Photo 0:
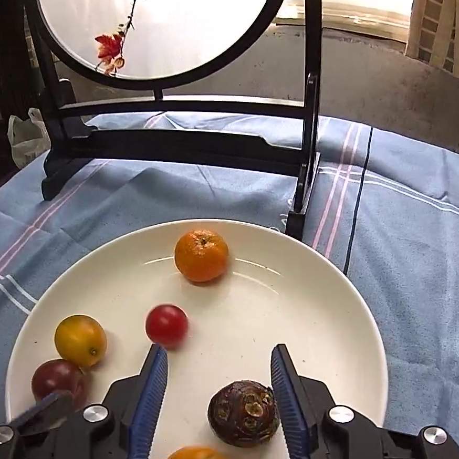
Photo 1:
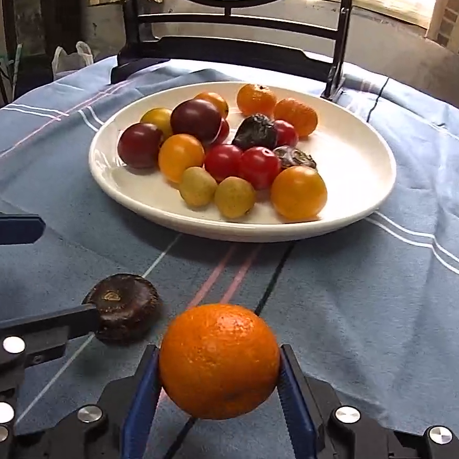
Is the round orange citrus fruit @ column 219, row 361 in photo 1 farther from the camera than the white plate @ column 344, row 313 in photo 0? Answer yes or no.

no

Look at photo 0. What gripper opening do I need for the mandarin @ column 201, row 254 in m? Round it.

0.04

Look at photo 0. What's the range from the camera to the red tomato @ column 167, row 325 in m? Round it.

0.21

